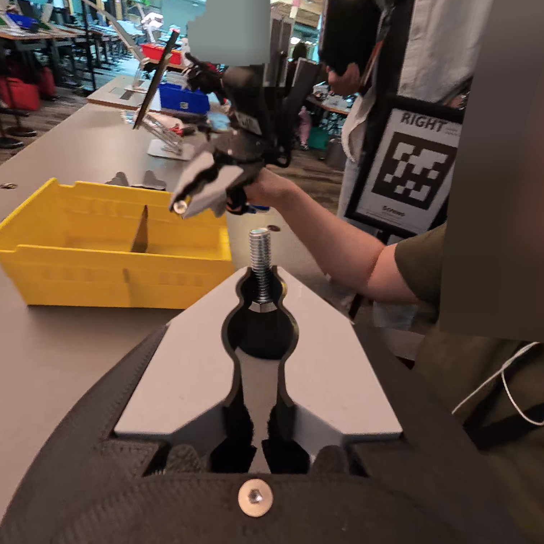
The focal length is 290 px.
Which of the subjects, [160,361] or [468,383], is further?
[468,383]

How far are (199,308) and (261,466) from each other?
255 millimetres

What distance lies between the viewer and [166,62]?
0.938 m

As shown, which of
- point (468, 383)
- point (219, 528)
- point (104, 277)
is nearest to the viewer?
point (219, 528)

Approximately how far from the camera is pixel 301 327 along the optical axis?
0.306 ft

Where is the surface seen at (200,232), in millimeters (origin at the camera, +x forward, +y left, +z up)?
(573, 141, 74)

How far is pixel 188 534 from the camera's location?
42mm

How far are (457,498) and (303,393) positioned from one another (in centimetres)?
3.5

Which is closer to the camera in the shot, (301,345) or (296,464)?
(301,345)

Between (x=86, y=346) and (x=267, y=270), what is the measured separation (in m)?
0.331

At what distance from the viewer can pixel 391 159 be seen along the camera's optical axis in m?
0.759

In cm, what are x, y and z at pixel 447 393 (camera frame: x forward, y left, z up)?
(34.1, -20.8, -14.6)

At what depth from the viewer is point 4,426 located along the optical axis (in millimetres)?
258

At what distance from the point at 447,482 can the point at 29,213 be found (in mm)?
527

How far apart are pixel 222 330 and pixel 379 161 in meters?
0.799

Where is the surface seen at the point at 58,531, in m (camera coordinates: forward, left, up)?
(0.042, 0.034, -0.042)

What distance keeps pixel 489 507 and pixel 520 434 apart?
0.989 feet

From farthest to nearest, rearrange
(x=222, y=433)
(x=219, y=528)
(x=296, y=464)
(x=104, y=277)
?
(x=104, y=277), (x=296, y=464), (x=222, y=433), (x=219, y=528)

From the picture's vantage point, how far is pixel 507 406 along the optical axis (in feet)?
0.915

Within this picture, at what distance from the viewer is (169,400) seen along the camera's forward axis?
68 millimetres

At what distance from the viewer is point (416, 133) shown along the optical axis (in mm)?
710

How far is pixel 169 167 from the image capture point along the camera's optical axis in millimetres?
1037
